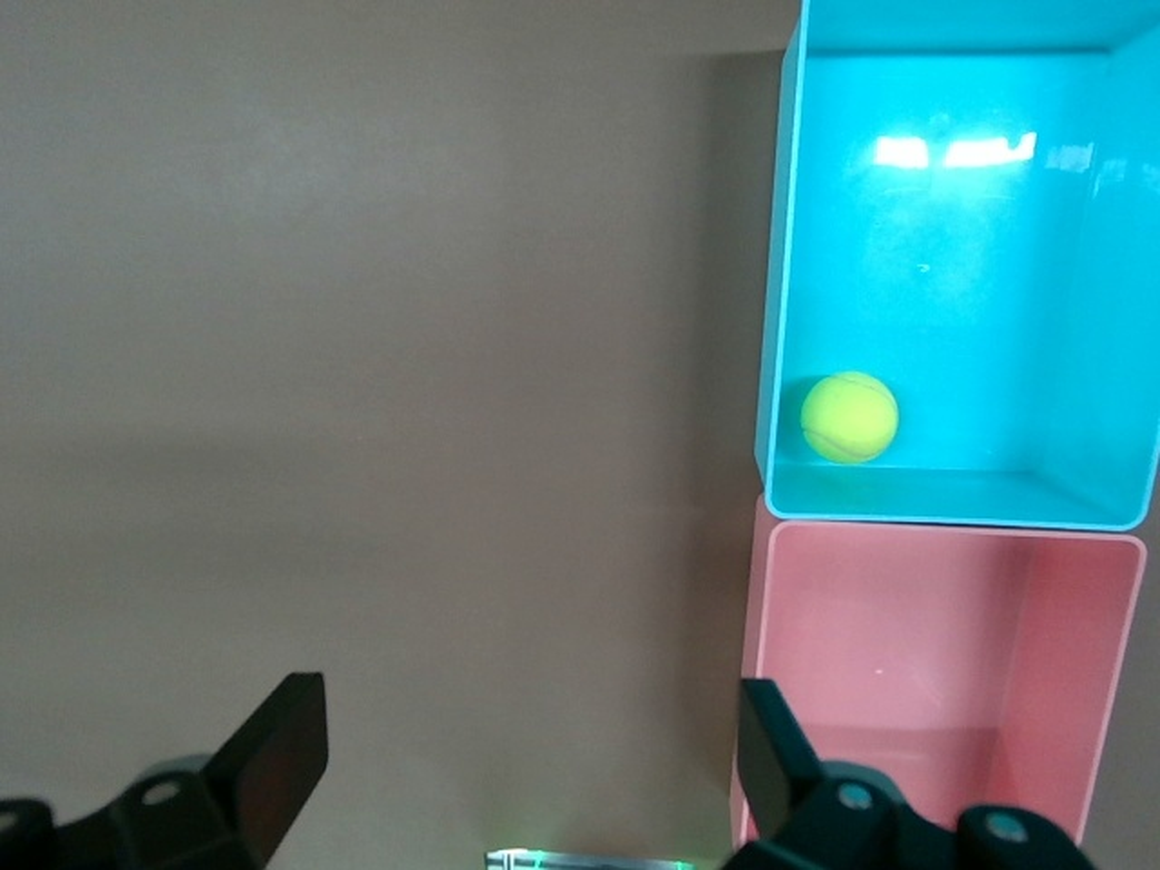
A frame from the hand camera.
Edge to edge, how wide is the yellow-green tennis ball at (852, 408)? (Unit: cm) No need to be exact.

6 centimetres

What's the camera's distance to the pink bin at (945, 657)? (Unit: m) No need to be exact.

0.58 metres

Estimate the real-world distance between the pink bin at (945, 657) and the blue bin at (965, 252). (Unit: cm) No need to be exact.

32 centimetres

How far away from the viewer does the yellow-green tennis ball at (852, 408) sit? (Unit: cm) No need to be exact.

48 centimetres

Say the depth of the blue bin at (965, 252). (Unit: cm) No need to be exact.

51 centimetres

